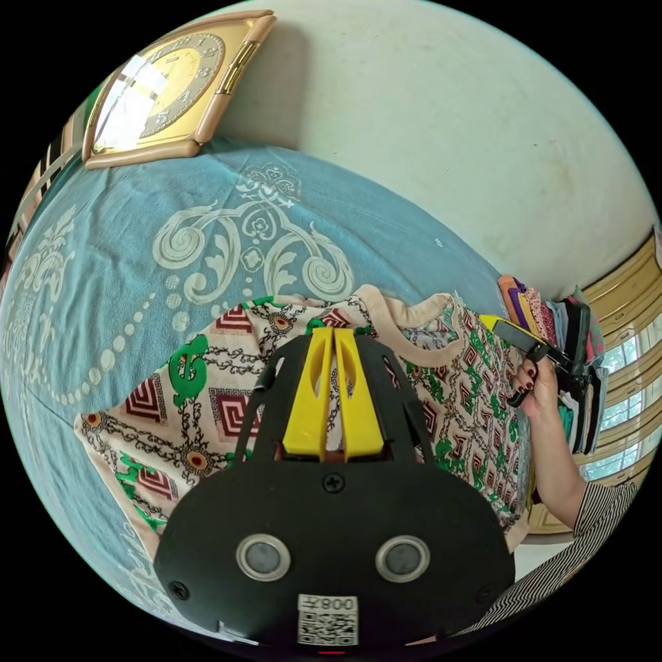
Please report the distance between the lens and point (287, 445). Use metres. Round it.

Maybe 0.06 m.

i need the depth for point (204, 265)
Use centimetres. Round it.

About 19 cm from the camera.

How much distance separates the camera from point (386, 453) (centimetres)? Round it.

Depth: 6 cm.

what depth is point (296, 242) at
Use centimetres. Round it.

Depth: 26 cm.

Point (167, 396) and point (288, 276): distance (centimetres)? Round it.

~19 cm

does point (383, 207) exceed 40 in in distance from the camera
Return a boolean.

false

